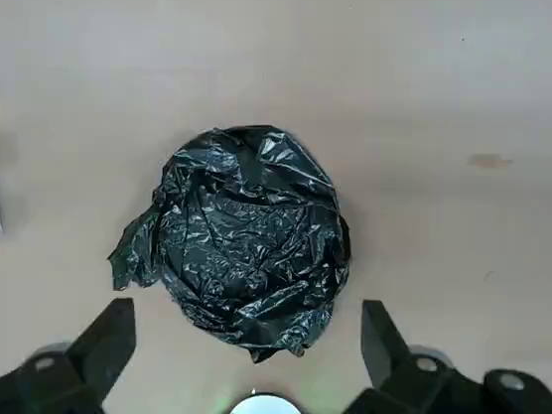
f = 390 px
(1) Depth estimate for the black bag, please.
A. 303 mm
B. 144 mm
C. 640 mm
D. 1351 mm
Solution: C.
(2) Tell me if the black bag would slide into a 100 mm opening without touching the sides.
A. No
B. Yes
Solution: A.
